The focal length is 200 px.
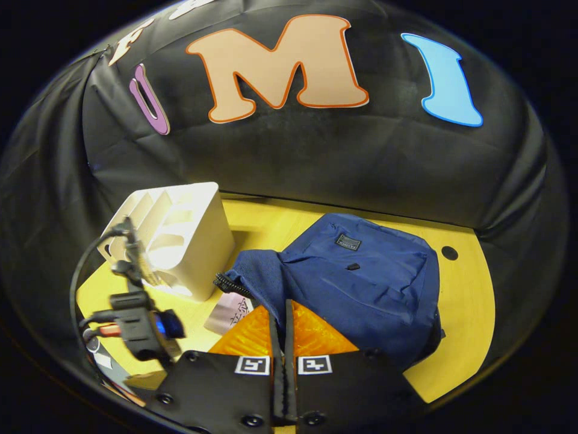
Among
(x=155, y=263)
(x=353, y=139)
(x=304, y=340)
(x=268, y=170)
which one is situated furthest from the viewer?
(x=268, y=170)

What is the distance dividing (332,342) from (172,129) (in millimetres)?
618

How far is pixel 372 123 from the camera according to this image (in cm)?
30.5

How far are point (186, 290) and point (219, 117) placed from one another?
42.1 centimetres

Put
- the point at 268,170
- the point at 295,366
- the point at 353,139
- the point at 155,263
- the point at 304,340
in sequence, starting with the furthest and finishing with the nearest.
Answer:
the point at 268,170 → the point at 353,139 → the point at 155,263 → the point at 304,340 → the point at 295,366

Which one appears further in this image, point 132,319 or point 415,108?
point 415,108

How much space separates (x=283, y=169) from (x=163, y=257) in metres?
0.350

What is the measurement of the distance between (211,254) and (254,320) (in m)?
0.260

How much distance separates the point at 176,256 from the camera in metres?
0.268

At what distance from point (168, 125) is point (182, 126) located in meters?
0.054

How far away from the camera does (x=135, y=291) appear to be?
0.382 feet

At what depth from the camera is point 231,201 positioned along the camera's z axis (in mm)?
625

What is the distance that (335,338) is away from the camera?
3.39 inches

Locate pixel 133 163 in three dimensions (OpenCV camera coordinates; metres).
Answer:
(-0.550, -0.224, 0.499)

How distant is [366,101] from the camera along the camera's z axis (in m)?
0.273

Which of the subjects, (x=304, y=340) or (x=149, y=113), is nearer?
(x=304, y=340)

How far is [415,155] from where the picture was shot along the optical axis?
12.60 inches

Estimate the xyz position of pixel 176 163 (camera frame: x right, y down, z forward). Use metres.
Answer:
(-0.365, -0.204, 0.533)

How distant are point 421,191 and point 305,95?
1.139 ft

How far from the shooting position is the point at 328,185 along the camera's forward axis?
0.465m

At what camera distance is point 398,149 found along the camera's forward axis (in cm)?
32.7

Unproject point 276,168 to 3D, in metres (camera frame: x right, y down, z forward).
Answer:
(-0.030, -0.138, 0.469)

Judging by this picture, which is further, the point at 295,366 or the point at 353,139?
the point at 353,139
